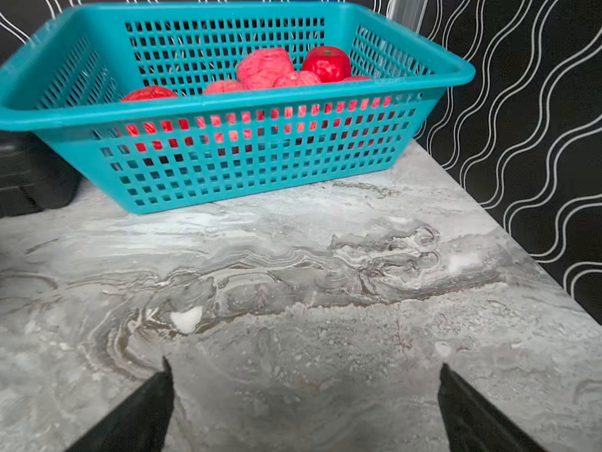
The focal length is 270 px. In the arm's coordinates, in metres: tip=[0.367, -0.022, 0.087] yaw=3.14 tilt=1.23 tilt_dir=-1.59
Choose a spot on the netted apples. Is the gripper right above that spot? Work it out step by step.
Netted apples: pixel (263, 67)
Where the gripper would land: (301, 434)
Error right in the image ~ -0.056 m
Error up in the image ~ 0.327 m
Image right, in the arm's axes = (cos(yaw), sin(yaw)) = (cos(3.14), sin(3.14)) = (-1.000, 0.002)
Image up, in the arm's axes = (-sin(yaw), cos(yaw)) = (-0.002, -1.000)
Move = error right * image right + error up * image up = -0.056 * (-1.000, 0.002) + 0.327 * (-0.002, -1.000) = (0.055, -0.327) m
Target = tip + move = (0.367, -0.022) + (0.055, -0.327) = (0.422, -0.349) m
Distance to move = sqrt(0.055**2 + (-0.327)**2) = 0.332 m
Lined up (within 0.02 m)? 0.332 >= 0.02, so no
